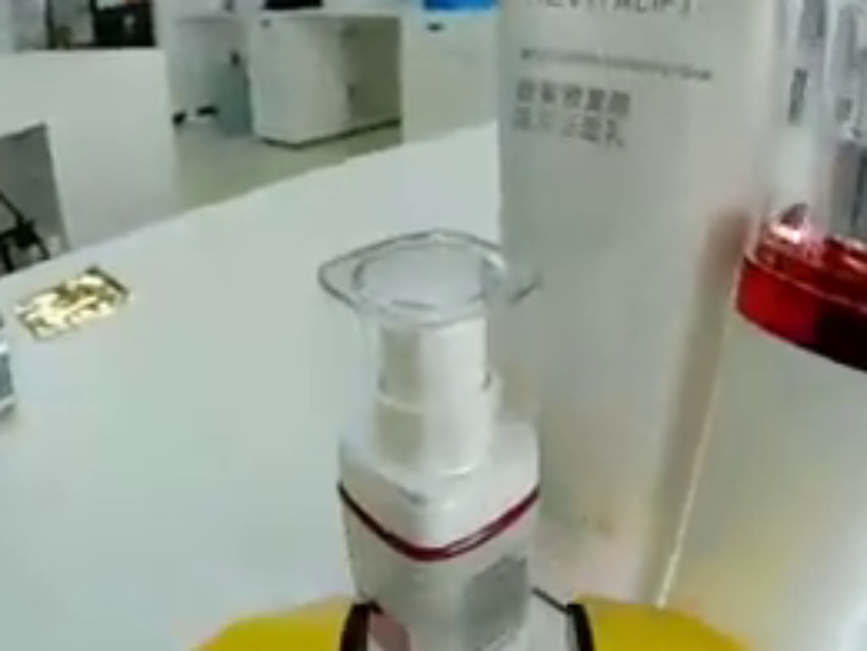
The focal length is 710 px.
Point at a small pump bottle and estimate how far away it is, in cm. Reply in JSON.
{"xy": [441, 469], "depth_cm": 10.1}
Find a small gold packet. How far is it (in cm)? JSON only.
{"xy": [78, 302], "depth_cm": 36.7}
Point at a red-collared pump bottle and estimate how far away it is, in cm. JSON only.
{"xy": [865, 325], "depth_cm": 8.0}
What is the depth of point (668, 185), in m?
0.105
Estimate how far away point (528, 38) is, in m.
0.116
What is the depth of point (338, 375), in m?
0.302
